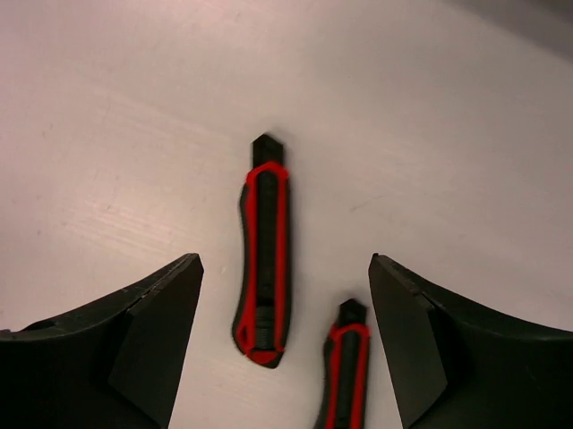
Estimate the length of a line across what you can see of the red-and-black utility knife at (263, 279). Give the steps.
True size ≈ 15.7 cm
Opposite edges: (258, 364), (272, 137)
Size in pixels = √((272 − 258)² + (364 − 137)²) = 227 px
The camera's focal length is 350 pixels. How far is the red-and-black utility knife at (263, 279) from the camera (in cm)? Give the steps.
Distance from the camera = focal length × true size ÷ size in pixels = 350 × 15.7 ÷ 227 = 24.2 cm
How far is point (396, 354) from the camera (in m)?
0.113
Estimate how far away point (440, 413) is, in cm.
8.0
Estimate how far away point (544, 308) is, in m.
0.249
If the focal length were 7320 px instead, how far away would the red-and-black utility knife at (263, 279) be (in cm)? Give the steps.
Distance from the camera = focal length × true size ÷ size in pixels = 7320 × 15.7 ÷ 227 = 506.3 cm
